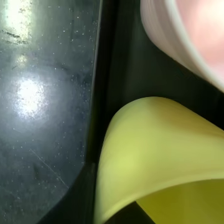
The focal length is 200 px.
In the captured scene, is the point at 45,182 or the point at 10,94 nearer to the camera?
the point at 10,94

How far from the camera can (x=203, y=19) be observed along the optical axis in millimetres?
121

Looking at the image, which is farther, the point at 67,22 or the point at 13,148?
the point at 13,148

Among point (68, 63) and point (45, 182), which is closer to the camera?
point (68, 63)

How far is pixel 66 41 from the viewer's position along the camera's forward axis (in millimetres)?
124

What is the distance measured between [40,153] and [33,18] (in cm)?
9.3

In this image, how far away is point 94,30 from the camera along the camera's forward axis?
0.405 ft

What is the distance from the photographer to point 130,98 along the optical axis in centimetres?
13.7

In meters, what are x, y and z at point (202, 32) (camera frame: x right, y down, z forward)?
(0.051, -0.046, 0.123)

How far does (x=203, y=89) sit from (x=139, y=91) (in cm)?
4.0

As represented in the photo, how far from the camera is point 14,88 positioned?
130 mm

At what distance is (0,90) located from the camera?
0.425ft

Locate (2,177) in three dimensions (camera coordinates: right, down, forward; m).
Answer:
(-0.086, 0.052, 0.148)

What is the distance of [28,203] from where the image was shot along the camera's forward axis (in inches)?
6.16

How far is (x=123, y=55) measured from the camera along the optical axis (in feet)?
0.418

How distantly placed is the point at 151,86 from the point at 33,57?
79 mm

